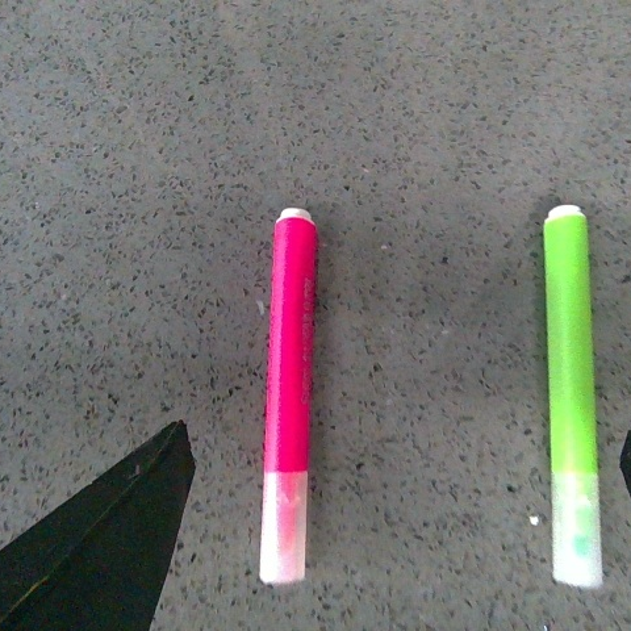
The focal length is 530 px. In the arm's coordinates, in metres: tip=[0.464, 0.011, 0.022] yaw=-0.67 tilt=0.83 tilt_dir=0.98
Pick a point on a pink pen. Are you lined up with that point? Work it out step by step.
Pink pen: at (295, 235)
Going straight down, the gripper lands at: (396, 459)
Gap right in the image ≈ -0.036 m
Gap up in the image ≈ 0.078 m
Image right, in the arm's axes = (cos(yaw), sin(yaw)) = (cos(-0.67), sin(-0.67)) = (0.784, -0.621)
Image up, in the arm's axes = (-sin(yaw), cos(yaw)) = (0.621, 0.784)
Move = gap right · image right + gap up · image up = -0.036 · (0.784, -0.621) + 0.078 · (0.621, 0.784) = (0.020, 0.084) m
Goal = tip + move = (0.464, 0.011) + (0.020, 0.084) = (0.484, 0.095) m
Length of the move = √(0.020² + 0.084²) = 0.086 m
Lined up (within 0.02 m)? 0.086 ≥ 0.02, so no
